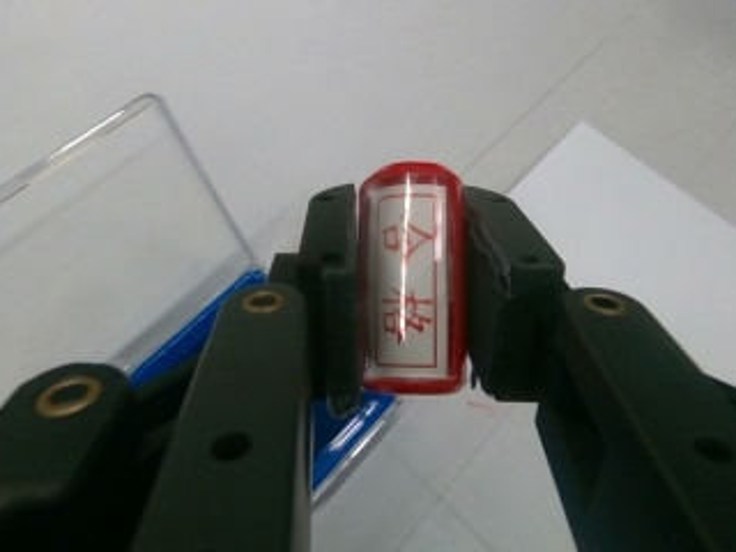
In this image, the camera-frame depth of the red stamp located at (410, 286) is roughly 0.100 m.
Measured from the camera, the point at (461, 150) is 0.269 m away.
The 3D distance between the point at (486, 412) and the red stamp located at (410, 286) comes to 0.135 m.
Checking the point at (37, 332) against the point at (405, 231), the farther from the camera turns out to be the point at (37, 332).
